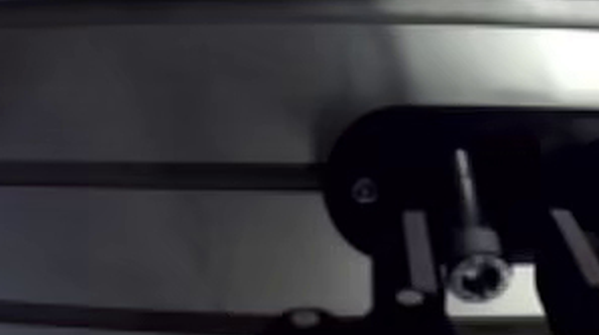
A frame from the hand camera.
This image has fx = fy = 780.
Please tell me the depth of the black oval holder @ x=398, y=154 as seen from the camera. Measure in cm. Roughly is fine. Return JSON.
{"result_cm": 21}
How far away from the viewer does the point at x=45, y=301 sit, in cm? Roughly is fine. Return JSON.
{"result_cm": 25}
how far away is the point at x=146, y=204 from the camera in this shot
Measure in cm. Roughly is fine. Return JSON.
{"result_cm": 23}
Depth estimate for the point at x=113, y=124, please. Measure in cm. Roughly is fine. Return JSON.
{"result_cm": 23}
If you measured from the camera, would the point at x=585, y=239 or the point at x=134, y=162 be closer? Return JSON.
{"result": "point at x=585, y=239"}
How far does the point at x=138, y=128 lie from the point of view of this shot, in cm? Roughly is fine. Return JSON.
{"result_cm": 22}
